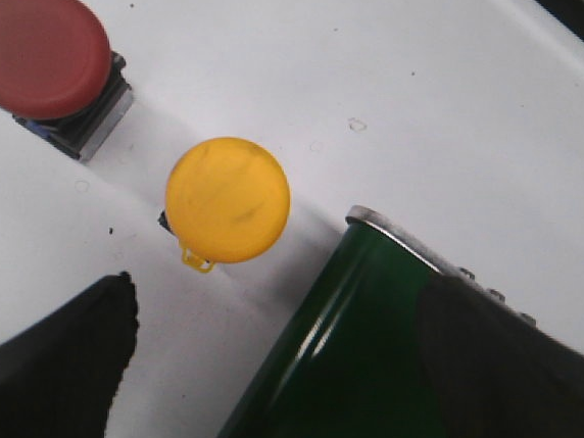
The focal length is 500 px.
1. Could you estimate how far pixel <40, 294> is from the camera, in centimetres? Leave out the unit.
20.3
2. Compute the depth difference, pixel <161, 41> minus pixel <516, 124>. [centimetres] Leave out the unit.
-4.1
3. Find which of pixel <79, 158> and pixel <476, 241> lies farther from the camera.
pixel <476, 241>
